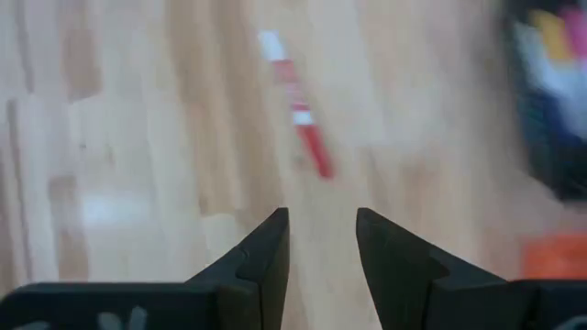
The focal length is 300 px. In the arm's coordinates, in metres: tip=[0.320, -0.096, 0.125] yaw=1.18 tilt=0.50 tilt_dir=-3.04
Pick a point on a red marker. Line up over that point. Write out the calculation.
Red marker: pixel (308, 129)
Spot straight below the gripper: (350, 201)
Gap right in the image ≈ -0.033 m
Gap up in the image ≈ 0.060 m
Image right, in the arm's axes = (cos(yaw), sin(yaw)) = (cos(1.18), sin(1.18)) = (0.381, 0.925)
Image up, in the arm's axes = (-sin(yaw), cos(yaw)) = (-0.925, 0.381)
Move = gap right × image right + gap up × image up = -0.033 × (0.381, 0.925) + 0.060 × (-0.925, 0.381) = (-0.068, -0.008) m
New position = tip + move = (0.320, -0.096) + (-0.068, -0.008) = (0.252, -0.104) m
Length of the move = √((-0.068)² + (-0.008)²) = 0.068 m
Lined up before the move (within 0.02 m)? 0.068 ≥ 0.02, so no
